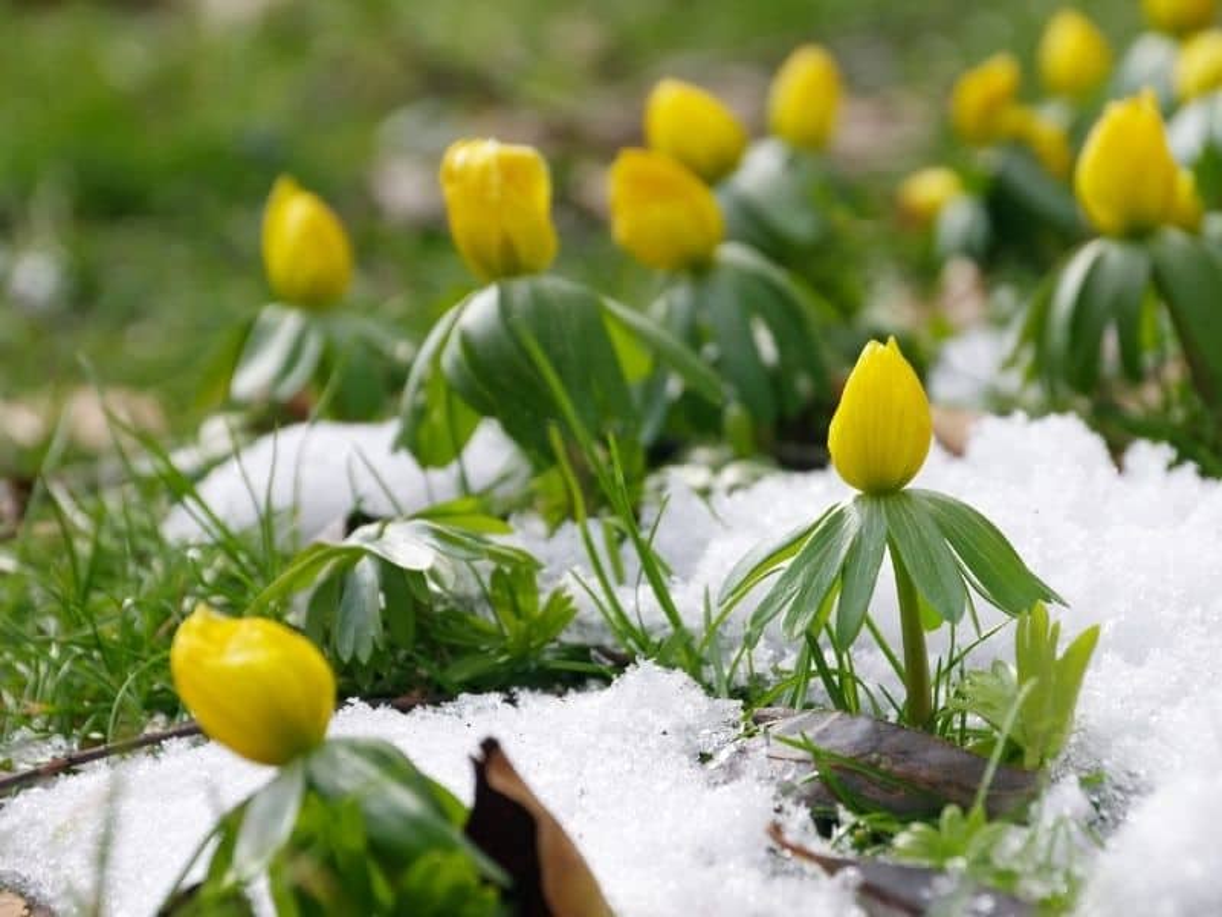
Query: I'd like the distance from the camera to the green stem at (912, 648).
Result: 13.8 inches.
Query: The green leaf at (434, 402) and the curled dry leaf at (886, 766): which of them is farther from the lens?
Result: The green leaf.
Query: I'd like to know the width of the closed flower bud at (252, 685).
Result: 0.7 inches.
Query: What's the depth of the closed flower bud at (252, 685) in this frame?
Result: 12.1 inches.
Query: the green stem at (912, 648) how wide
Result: 0.1 inches.
